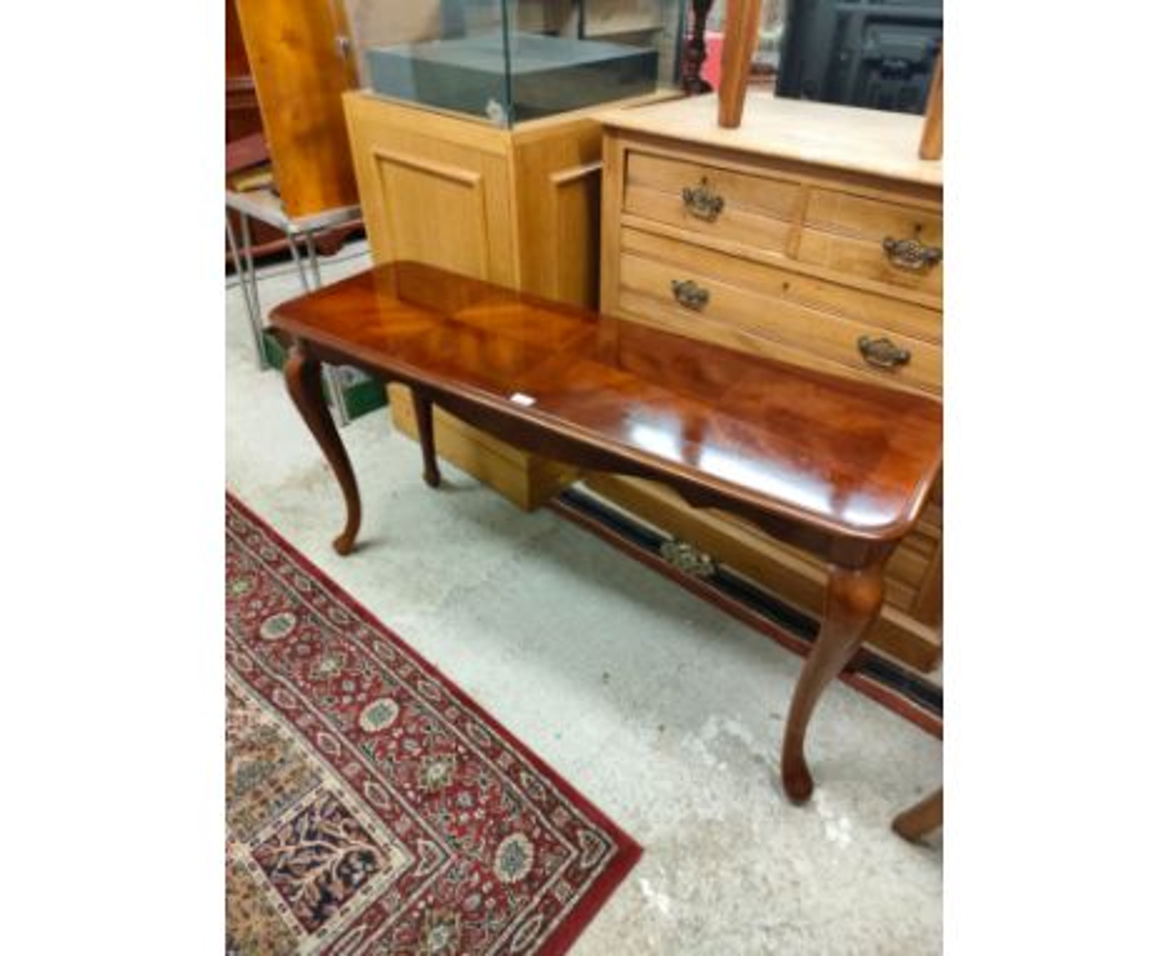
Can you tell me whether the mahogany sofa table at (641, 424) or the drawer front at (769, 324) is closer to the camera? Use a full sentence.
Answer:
Looking at the mahogany sofa table at (641, 424) and the drawer front at (769, 324), the camera sits closer to the mahogany sofa table.
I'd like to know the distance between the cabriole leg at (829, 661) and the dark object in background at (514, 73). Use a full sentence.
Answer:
A straight line from the cabriole leg at (829, 661) to the dark object in background at (514, 73) would be 46.6 in long.
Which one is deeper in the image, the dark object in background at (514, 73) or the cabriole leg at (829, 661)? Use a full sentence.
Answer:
Between the cabriole leg at (829, 661) and the dark object in background at (514, 73), the object deeper in the scene is the dark object in background.
